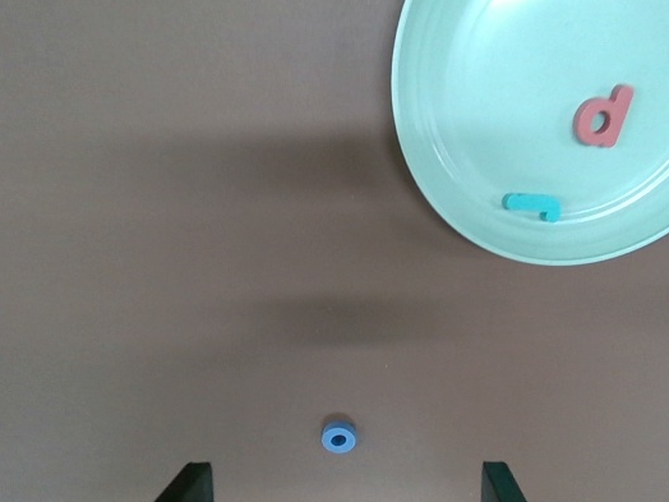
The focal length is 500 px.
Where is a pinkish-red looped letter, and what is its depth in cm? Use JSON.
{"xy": [604, 116], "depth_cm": 26.5}
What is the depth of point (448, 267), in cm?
30.7
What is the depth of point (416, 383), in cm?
34.7
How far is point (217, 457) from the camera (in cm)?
37.1
